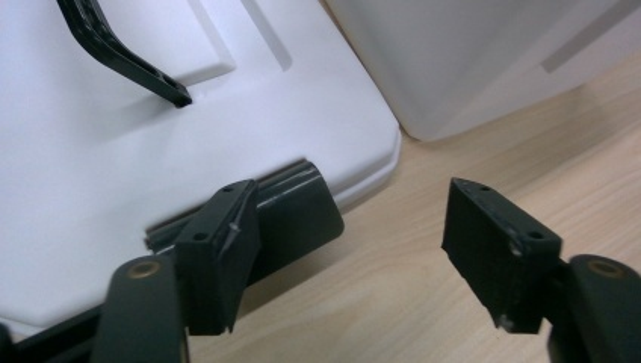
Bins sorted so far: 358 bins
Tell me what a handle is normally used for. A handle is normally used for gripping something so it can be lifted, carried or moved.
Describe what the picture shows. A robot gripper's dark jaws are held over a light wood-grain surface, near a white plastic object with black fittings and another pale plastic object beside it.
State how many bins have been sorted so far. So far, 358 bins have been sorted.
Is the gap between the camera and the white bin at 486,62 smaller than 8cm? No.
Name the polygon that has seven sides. A polygon with seven sides is called a heptagon.
